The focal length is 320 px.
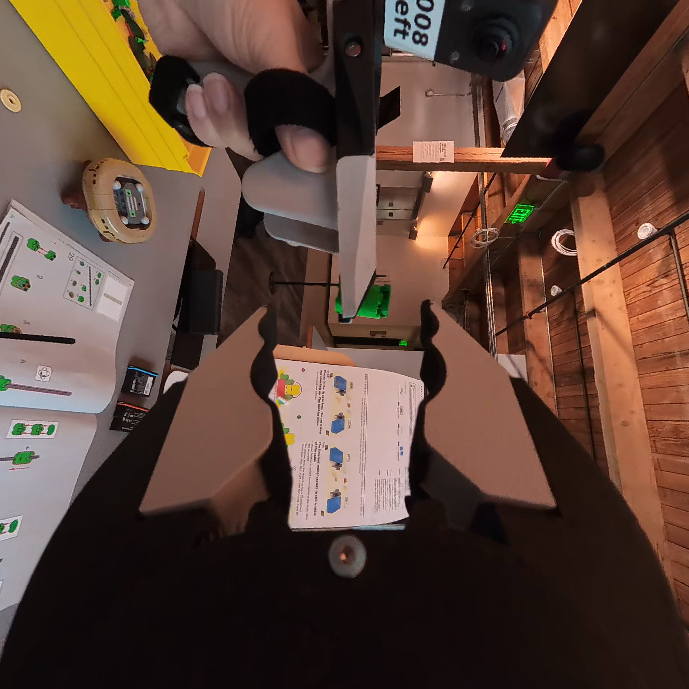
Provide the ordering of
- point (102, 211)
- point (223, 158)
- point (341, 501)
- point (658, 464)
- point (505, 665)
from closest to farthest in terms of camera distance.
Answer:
point (505, 665) < point (102, 211) < point (341, 501) < point (223, 158) < point (658, 464)

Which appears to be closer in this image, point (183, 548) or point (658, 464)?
point (183, 548)

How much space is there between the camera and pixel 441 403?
0.08 m

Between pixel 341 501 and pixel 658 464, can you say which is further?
pixel 658 464

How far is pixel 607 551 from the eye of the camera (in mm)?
54

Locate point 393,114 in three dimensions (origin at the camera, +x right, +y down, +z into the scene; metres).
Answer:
(0.331, -1.567, 2.122)

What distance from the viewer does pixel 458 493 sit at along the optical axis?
66mm

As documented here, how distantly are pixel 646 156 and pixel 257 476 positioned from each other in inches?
161.80

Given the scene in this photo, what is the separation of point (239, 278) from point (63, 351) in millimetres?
2374

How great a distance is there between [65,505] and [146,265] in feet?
1.12

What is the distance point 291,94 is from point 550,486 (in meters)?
0.15

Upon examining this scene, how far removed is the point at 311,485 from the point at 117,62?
2.034 feet

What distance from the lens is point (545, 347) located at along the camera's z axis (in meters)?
4.10

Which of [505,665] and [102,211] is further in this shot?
[102,211]

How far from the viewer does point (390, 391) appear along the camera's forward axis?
670 mm

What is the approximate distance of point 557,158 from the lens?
299.0 cm

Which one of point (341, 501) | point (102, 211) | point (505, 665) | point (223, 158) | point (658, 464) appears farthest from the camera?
point (658, 464)

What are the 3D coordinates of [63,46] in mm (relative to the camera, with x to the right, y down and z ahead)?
(-294, -312, 331)

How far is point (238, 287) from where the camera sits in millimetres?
2630

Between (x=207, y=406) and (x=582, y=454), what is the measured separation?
0.09m

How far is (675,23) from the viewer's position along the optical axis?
6.643 ft

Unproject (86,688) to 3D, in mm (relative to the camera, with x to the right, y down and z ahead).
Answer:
(-31, 41, 41)

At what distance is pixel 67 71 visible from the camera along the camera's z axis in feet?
1.17
